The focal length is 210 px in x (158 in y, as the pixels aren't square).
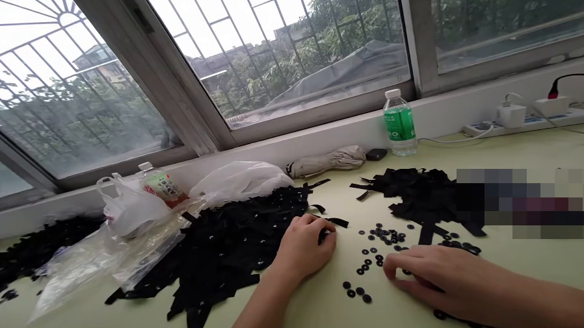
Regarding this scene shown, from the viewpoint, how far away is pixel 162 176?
0.604 m

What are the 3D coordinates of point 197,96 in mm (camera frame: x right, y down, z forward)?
(-307, -290, 641)

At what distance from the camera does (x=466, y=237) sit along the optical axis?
1.029 feet

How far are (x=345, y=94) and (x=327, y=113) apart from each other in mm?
163

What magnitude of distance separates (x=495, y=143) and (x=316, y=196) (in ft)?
1.530

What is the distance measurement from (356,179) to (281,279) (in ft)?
1.115

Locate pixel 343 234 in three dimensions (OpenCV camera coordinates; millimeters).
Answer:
(88, 161, 378)

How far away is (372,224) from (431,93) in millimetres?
568

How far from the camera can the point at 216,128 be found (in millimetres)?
720

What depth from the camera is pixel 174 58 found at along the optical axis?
1.902 feet

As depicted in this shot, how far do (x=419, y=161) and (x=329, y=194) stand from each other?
248mm

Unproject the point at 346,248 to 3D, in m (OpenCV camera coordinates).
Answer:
(0.086, 0.178, 0.352)

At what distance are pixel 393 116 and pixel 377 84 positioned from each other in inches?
13.68

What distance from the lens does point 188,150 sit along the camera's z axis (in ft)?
2.564

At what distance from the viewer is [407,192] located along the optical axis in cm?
42.4

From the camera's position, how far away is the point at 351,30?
153.7 cm

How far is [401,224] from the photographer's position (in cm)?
36.4

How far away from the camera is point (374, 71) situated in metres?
0.821
